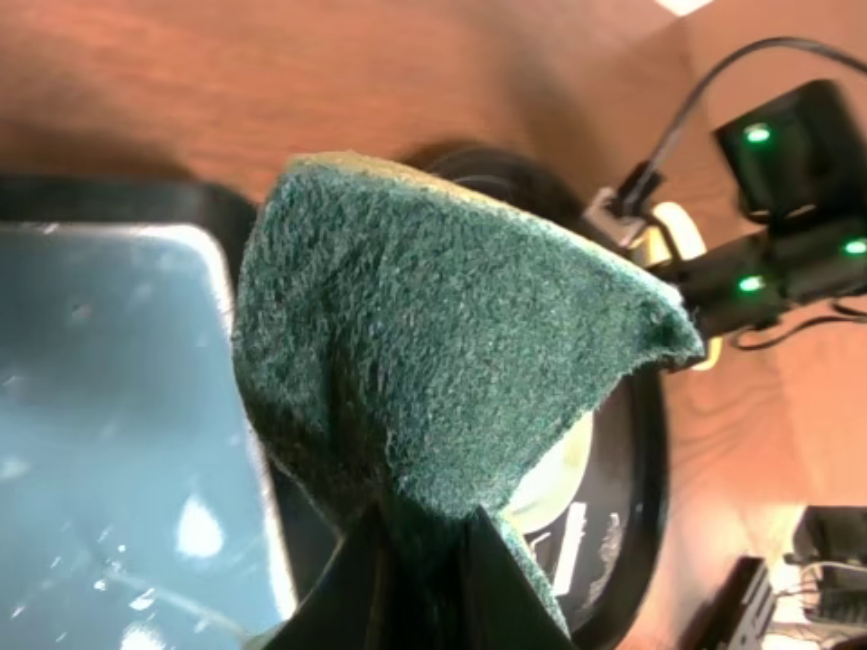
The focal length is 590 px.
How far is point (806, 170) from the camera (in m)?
0.337
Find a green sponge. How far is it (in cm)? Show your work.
Pixel: (445, 325)
Opposite edges: (277, 185), (547, 449)
Apparent span = √((547 - 277)² + (449 - 185)²) = 378 px
Physical span ≈ 5.8 cm
Depth = focal length × physical span / apparent span = 590 × 5.8 / 378 = 9.1 cm
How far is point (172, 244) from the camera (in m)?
0.255
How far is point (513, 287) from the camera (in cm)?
8.7
